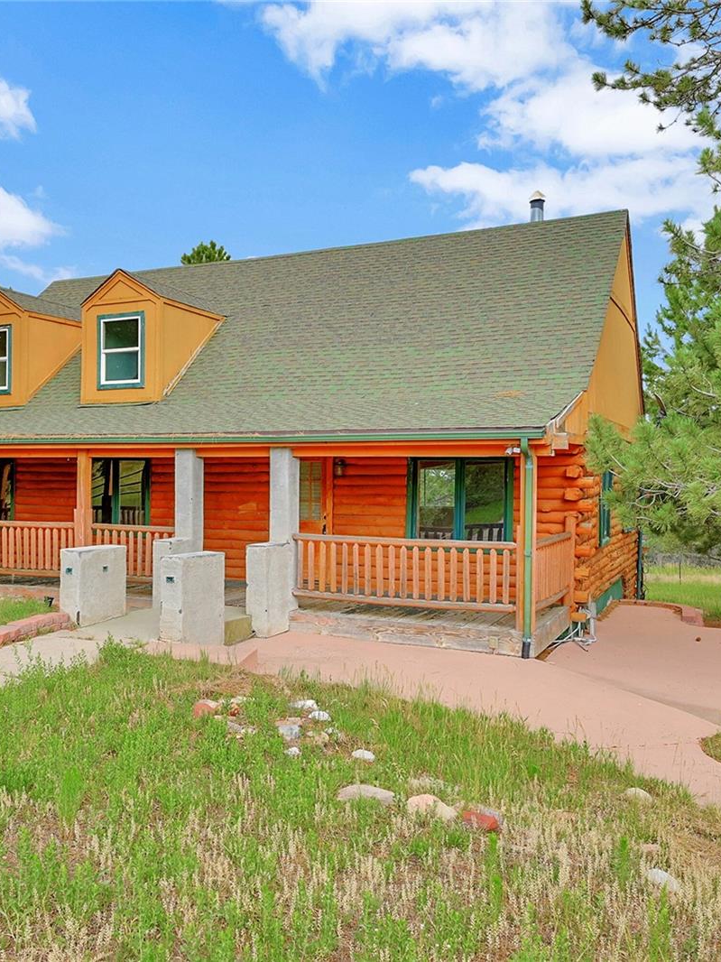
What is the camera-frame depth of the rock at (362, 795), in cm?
496.7
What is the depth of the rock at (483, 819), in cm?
462.9
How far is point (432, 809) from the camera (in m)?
4.77
